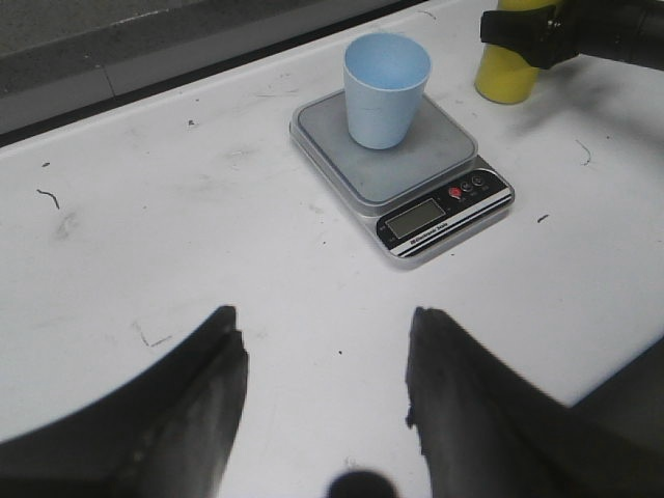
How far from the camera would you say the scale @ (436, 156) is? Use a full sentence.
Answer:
Along the camera's viewing axis, the scale @ (436, 156) is 48.3cm out.
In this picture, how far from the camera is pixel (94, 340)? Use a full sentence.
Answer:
Pixel (94, 340) is at a depth of 40.5cm.
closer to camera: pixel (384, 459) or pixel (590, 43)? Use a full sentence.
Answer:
Depth-wise, of pixel (384, 459) and pixel (590, 43), the nearer is pixel (384, 459).
